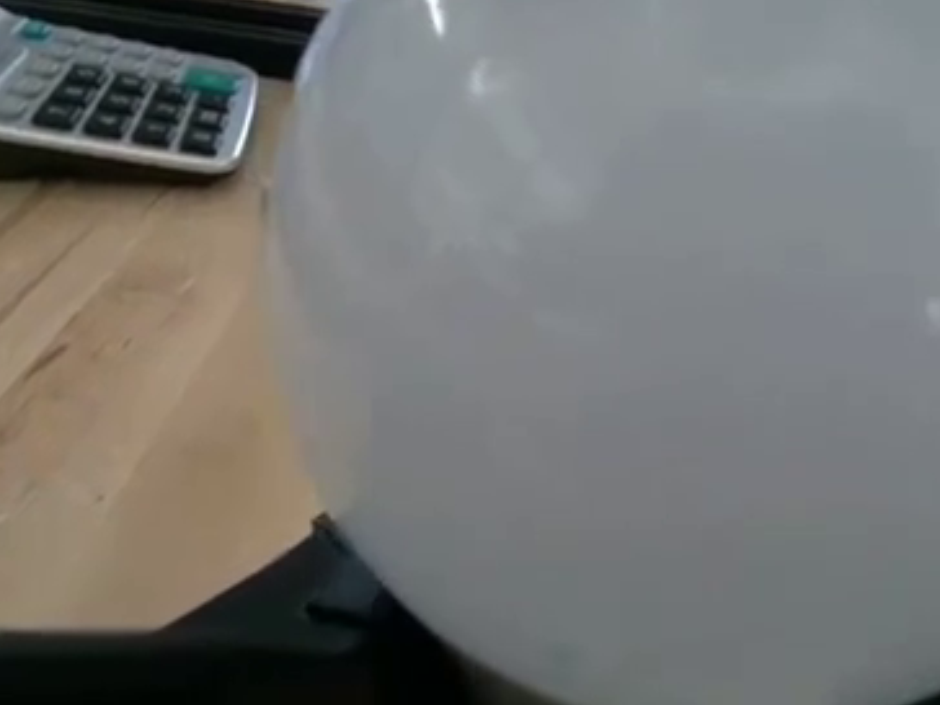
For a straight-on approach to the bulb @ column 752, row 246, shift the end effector 2 mm right and 43 mm up.
